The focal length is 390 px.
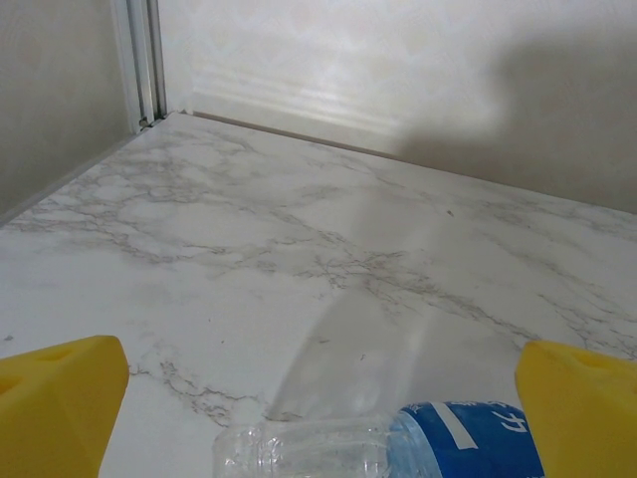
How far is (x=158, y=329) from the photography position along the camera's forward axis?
22.7cm

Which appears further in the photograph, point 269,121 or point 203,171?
point 269,121

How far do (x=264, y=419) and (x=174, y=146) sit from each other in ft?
1.010

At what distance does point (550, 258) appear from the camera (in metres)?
0.341

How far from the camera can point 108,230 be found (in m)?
0.288

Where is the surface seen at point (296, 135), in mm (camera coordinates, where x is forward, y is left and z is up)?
(504, 27, 131)

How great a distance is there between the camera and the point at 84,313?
22.8cm

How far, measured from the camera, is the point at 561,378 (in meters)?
0.079

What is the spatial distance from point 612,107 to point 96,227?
511 mm

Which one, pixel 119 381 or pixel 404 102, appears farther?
pixel 404 102

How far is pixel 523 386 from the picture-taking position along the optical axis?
0.092 meters

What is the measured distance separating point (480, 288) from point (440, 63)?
0.259 m

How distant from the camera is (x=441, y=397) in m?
0.217

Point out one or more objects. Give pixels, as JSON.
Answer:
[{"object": "clear blue-labelled bottle", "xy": [398, 449]}]

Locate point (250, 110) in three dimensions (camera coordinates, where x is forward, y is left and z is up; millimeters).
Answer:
(498, 86, 163)

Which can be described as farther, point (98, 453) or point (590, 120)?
point (590, 120)

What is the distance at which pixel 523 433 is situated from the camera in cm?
13.9

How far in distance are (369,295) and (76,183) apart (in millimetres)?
263
